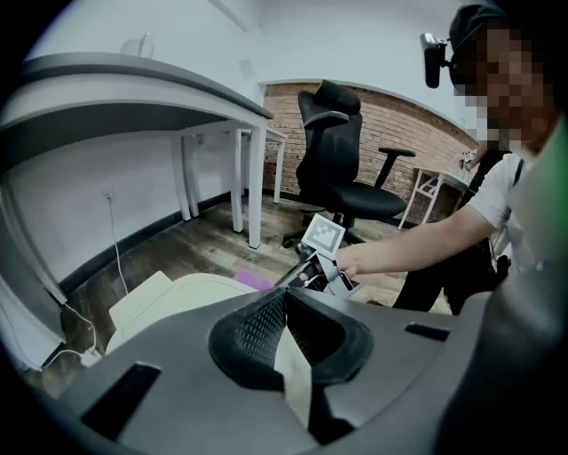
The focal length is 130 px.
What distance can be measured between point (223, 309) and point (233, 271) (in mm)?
663

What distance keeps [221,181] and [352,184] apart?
1269 mm

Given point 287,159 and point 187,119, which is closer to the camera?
point 187,119

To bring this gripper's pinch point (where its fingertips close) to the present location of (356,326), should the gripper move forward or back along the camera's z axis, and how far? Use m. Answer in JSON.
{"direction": "back", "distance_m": 0.059}

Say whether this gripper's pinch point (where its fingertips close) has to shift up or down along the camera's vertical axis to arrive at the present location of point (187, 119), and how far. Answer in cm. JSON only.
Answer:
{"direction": "up", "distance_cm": 53.8}

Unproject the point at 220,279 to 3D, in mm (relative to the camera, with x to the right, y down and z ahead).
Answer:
(-87, 76, 166)

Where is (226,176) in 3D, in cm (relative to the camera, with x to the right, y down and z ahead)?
(-64.6, -53.4, 139.4)

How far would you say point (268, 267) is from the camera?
0.717 metres

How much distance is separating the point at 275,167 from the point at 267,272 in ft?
4.453

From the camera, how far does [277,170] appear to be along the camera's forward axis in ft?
4.681

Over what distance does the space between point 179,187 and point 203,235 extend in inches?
17.30

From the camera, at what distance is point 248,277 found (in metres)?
0.245

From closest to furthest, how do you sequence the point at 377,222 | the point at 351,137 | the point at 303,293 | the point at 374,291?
the point at 303,293
the point at 374,291
the point at 351,137
the point at 377,222

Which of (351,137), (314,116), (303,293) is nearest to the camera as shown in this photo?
(303,293)

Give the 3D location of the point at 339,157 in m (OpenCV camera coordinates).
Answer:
(0.362, -0.437, 0.797)

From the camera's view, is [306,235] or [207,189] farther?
[207,189]

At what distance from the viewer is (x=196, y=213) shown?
1.079m

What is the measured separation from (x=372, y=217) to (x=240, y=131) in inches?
31.87

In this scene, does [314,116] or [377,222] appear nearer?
[314,116]

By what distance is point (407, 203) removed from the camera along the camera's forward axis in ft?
4.065

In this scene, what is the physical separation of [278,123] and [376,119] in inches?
43.20

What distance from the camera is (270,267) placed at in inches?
28.00

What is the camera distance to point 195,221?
1.024 m

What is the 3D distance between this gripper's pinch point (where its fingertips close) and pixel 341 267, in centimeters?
17.0

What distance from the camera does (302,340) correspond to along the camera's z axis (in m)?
0.086

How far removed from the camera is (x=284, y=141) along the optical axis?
1.272 meters

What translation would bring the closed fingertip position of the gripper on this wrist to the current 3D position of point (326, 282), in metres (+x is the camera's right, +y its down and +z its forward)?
(0.067, 0.051, 0.115)
